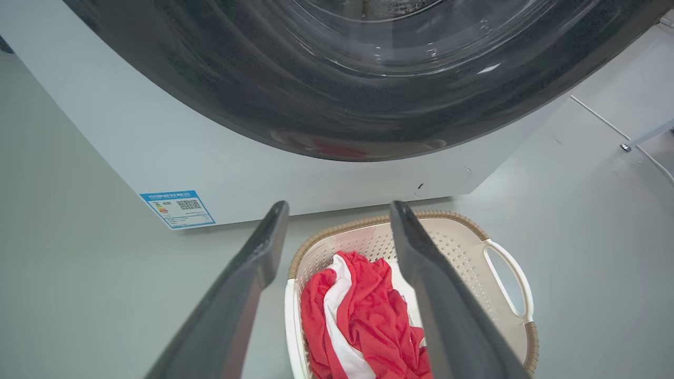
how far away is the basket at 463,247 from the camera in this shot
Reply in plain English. I'd say 409 millimetres.
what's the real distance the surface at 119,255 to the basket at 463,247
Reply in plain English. Estimated: 572 millimetres.
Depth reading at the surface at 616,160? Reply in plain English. Estimated at 890 millimetres.
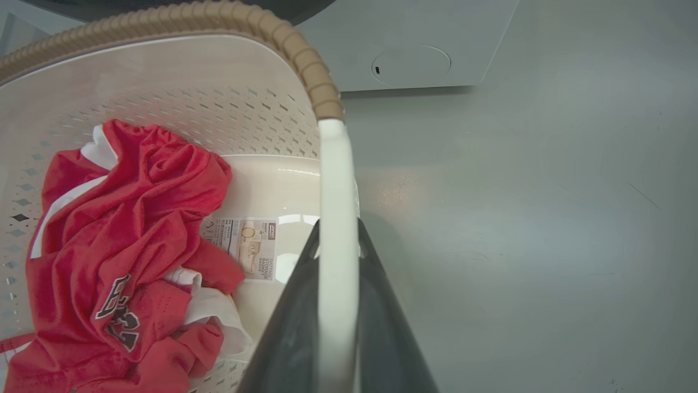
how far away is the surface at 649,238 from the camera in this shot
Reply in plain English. I'd say 250 millimetres.
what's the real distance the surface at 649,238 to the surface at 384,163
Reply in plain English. Estimated: 277 millimetres.
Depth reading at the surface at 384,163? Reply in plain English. Estimated at 310 millimetres.
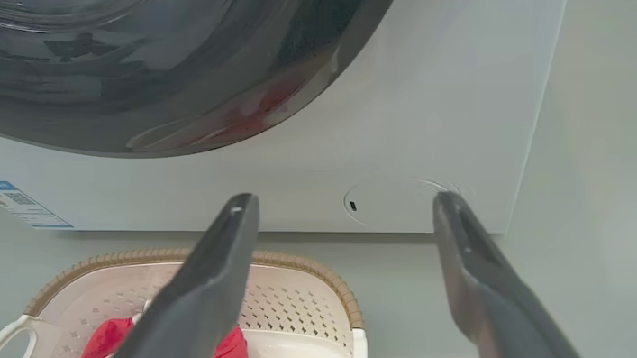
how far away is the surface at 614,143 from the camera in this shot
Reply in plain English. I'd say 538 millimetres.
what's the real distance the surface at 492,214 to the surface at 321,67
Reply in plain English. Estimated: 267 millimetres.
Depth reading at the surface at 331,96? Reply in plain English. Estimated at 345 millimetres.
